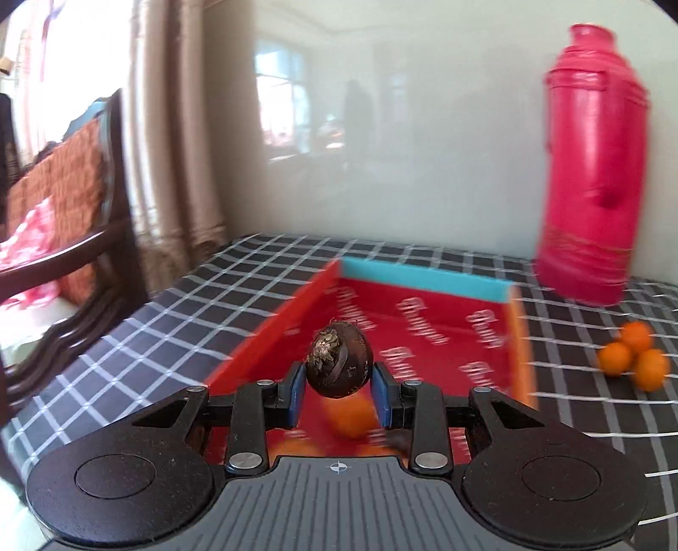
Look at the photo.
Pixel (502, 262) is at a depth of 16.5 inches.
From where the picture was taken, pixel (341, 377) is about 5.2 inches away.
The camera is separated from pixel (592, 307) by 11.6 inches.
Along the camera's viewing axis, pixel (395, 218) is 20.0 inches out.
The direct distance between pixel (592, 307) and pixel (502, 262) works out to 6.1 inches.
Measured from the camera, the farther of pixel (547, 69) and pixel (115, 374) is pixel (547, 69).
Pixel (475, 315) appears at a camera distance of 10.6 inches.
